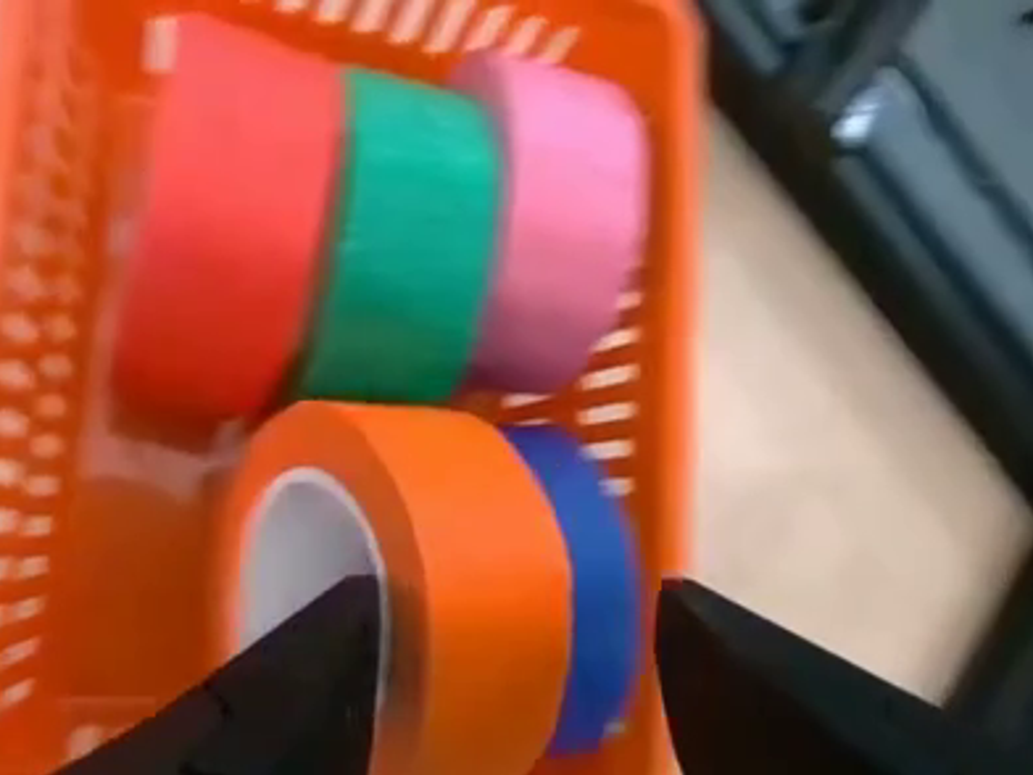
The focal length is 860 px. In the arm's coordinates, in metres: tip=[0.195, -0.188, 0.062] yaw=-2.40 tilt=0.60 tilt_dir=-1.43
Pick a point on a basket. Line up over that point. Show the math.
Basket: pixel (3, 502)
Where the gripper would land: (520, 616)
Offset right in the image ≈ -0.066 m
Offset up in the image ≈ 0.016 m
Image right, in the arm's axes = (cos(yaw), sin(yaw)) = (cos(-2.40), sin(-2.40)) = (-0.737, -0.675)
Image up, in the arm's axes = (-sin(yaw), cos(yaw)) = (0.675, -0.737)
Move = offset right × image right + offset up × image up = -0.066 × (-0.737, -0.675) + 0.016 × (0.675, -0.737) = (0.059, 0.033) m
Target = tip + move = (0.195, -0.188) + (0.059, 0.033) = (0.254, -0.155) m
Distance to move = √(0.059² + 0.033²) = 0.068 m
Lined up before moving (within 0.02 m)? 0.068 ≥ 0.02, so no
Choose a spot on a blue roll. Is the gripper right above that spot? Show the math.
Blue roll: pixel (588, 607)
Where the gripper would land: (520, 616)
Offset right in the image ≈ 0.018 m
Offset up in the image ≈ 0.001 m
Image right, in the arm's axes = (cos(yaw), sin(yaw)) = (cos(-2.40), sin(-2.40)) = (-0.737, -0.675)
Image up, in the arm's axes = (-sin(yaw), cos(yaw)) = (0.675, -0.737)
Move = offset right × image right + offset up × image up = 0.018 × (-0.737, -0.675) + 0.001 × (0.675, -0.737) = (-0.013, -0.013) m
Target = tip + move = (0.195, -0.188) + (-0.013, -0.013) = (0.182, -0.201) m
Distance to move = √((-0.013)² + (-0.013)²) = 0.018 m
Lined up (within 0.02 m)? 0.018 < 0.02, so yes
